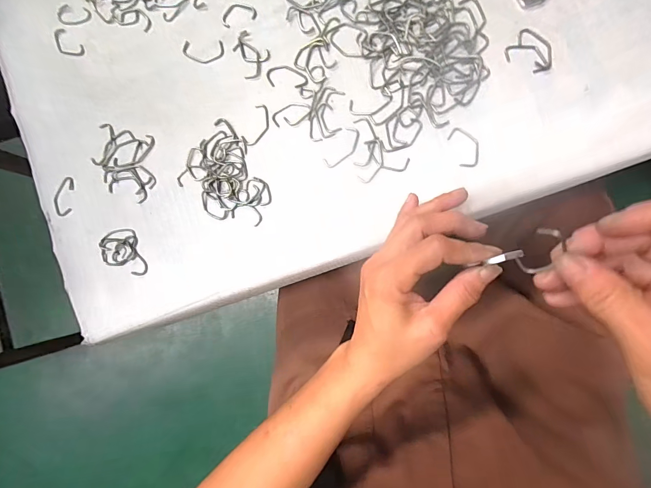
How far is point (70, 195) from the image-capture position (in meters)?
0.35

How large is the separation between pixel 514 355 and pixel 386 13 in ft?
1.14

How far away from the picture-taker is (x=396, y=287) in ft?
0.75

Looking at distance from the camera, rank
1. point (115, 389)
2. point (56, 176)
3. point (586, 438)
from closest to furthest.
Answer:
1. point (586, 438)
2. point (56, 176)
3. point (115, 389)

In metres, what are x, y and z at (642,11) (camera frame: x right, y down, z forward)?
(0.250, -0.183, 0.285)

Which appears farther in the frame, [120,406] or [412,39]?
[120,406]

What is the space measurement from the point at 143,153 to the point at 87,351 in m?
1.08

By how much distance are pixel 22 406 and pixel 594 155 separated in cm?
140.5

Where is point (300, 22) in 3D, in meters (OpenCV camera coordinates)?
(-0.023, -0.199, 0.326)

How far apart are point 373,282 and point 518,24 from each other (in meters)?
0.25

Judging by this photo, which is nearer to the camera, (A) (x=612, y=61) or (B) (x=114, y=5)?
(A) (x=612, y=61)

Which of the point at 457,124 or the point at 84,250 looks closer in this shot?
the point at 457,124

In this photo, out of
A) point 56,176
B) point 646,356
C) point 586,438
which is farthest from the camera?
point 56,176

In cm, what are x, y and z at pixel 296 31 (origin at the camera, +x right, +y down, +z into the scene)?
(-2.6, -19.2, 32.7)

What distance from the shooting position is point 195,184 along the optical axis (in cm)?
33.9

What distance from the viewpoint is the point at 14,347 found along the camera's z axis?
874 mm

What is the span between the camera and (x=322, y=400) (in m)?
0.26

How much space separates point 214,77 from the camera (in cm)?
33.9

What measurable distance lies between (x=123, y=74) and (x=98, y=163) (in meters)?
0.09

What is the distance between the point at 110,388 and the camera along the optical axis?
1.26 m

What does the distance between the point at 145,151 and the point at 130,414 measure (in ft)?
4.41

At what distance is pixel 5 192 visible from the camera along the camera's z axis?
3.101ft

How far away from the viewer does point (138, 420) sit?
4.461ft
